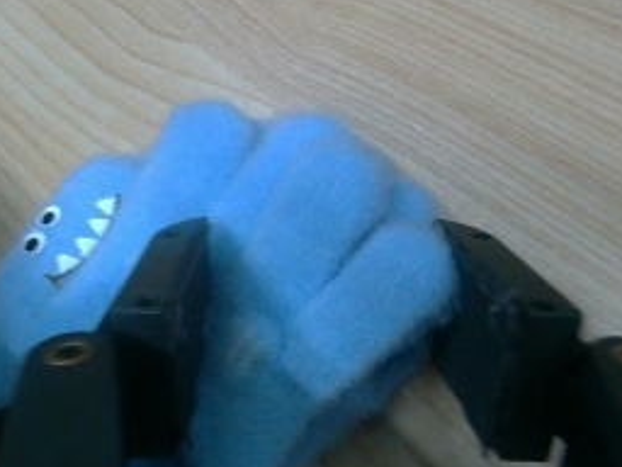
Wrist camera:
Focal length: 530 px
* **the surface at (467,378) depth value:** 8.0 centimeters.
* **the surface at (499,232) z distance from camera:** 11.8 centimeters.
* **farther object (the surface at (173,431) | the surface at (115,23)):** The surface at (115,23).
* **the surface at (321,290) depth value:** 8.2 centimeters.
